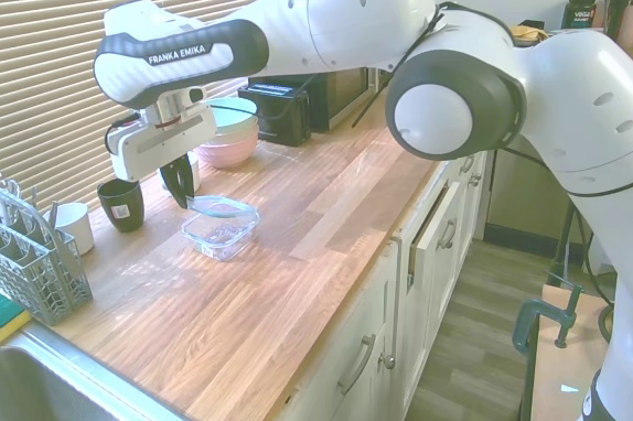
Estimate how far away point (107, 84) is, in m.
0.55
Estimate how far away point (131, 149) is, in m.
0.67
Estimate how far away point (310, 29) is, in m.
0.46
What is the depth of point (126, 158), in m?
0.67
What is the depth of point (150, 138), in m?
0.70
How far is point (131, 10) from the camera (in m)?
0.62
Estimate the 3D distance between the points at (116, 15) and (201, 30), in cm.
21.0
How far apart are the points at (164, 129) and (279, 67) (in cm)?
30.9
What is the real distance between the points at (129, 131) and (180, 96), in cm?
9.7
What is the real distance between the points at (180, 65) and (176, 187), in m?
0.31
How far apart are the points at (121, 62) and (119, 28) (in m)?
0.13
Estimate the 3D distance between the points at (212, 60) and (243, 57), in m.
0.04
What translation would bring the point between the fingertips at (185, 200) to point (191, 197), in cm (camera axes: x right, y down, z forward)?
1.1, -0.4, -0.5
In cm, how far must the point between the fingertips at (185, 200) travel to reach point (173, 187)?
3.8
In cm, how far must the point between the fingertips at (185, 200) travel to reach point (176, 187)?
4.2
